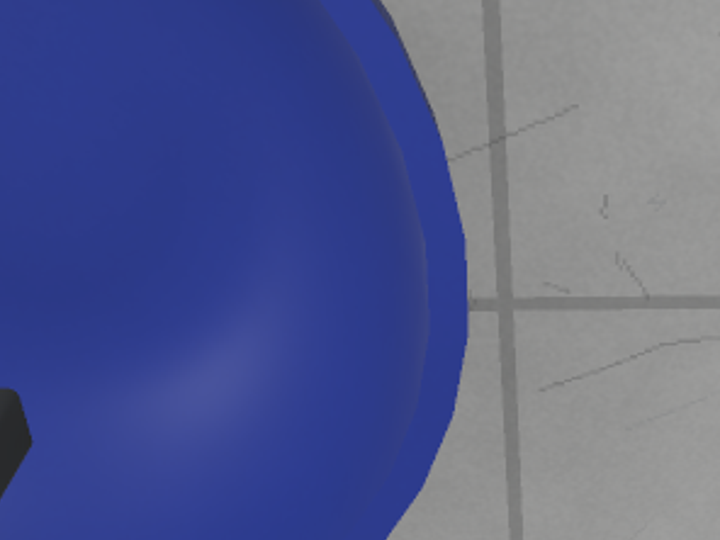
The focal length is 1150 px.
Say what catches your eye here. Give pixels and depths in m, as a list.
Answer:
- bowl (64, 171): 0.115 m

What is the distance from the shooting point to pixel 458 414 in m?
0.129

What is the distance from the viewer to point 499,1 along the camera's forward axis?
103 millimetres

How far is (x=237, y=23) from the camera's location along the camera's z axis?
0.334ft

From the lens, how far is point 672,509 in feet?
0.433
